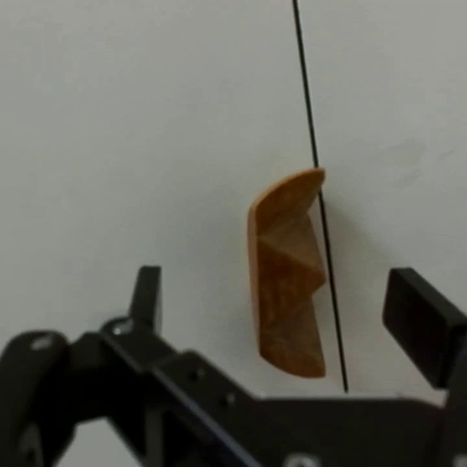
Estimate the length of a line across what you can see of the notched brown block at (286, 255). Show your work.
Real size ≈ 6.8 cm
Opposite edges: (285, 178), (288, 373)
Size in pixels = √((288 - 285)² + (373 - 178)²) = 195 px
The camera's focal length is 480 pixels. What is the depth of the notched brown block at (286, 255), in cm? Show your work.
Depth = focal length · real size / size in pixels = 480 · 6.8 / 195 = 16.7 cm
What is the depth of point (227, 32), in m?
0.160
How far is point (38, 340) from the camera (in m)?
0.109
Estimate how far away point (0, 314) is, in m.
0.190
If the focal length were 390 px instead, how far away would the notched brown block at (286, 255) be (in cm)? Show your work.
Depth = focal length · real size / size in pixels = 390 · 6.8 / 195 = 13.6 cm
